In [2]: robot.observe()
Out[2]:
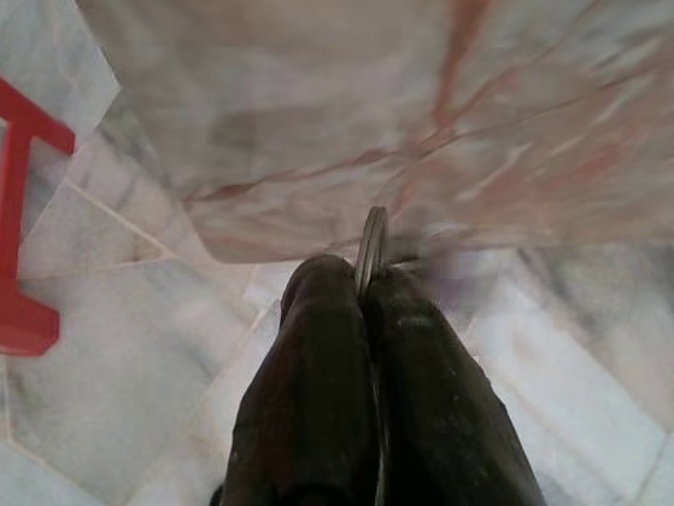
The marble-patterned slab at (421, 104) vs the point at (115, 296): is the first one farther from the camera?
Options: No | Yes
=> No
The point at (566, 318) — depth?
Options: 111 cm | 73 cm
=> 73 cm
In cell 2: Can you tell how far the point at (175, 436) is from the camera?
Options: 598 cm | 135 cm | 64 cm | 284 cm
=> 64 cm
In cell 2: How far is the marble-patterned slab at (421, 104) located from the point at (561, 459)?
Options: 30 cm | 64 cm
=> 64 cm
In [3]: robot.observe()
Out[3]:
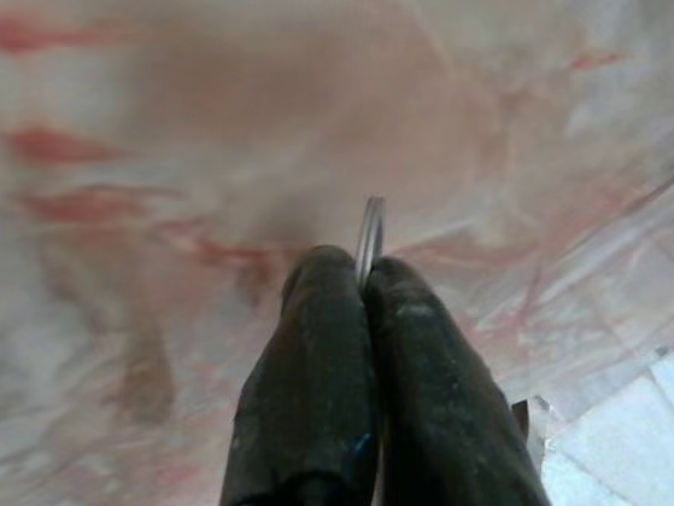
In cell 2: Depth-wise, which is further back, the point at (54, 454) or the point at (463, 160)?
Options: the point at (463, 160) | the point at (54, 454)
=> the point at (54, 454)
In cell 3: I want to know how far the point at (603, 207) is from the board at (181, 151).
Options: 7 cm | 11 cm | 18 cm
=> 18 cm
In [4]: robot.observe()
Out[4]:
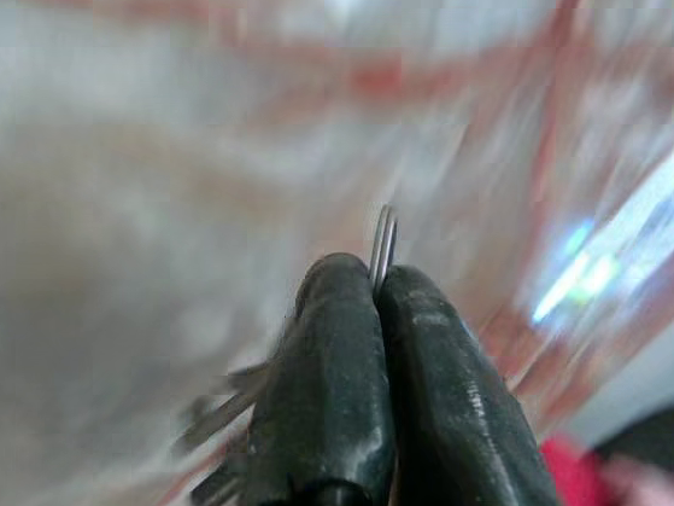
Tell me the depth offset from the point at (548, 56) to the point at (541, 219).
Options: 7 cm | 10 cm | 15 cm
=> 7 cm
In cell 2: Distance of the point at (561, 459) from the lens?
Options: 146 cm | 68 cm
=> 68 cm
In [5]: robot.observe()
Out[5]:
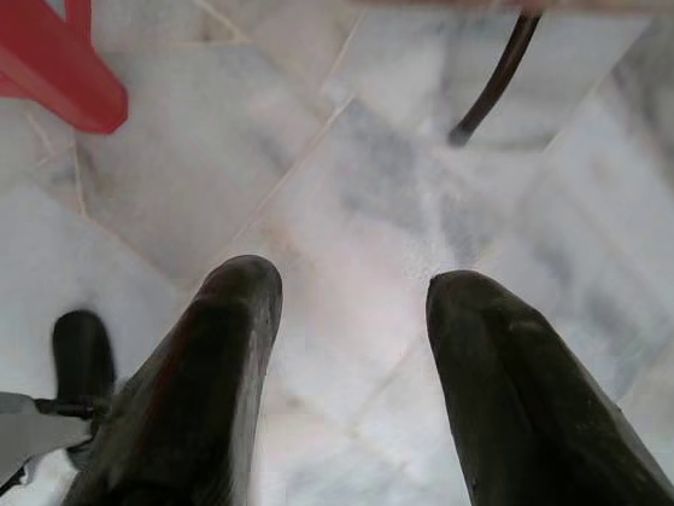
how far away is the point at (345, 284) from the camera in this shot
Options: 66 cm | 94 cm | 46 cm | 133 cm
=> 66 cm
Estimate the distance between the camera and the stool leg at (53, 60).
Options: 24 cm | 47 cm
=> 47 cm
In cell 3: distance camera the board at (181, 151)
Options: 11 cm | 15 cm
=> 11 cm
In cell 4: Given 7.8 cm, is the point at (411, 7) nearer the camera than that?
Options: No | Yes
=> No
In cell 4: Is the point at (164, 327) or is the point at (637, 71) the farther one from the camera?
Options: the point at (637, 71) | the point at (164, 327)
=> the point at (637, 71)
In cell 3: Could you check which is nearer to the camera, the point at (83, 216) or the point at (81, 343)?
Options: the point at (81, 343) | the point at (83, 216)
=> the point at (83, 216)
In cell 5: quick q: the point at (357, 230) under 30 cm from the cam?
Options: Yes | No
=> No
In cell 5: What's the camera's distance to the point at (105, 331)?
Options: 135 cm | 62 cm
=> 62 cm
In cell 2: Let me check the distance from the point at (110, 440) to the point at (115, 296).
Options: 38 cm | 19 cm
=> 19 cm
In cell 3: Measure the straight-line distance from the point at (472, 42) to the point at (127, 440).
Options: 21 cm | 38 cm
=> 21 cm
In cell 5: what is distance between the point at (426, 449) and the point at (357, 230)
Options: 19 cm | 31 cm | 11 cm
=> 31 cm
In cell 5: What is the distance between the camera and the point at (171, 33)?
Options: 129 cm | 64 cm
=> 64 cm
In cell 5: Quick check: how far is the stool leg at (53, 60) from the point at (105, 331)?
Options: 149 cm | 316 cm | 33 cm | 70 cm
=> 33 cm
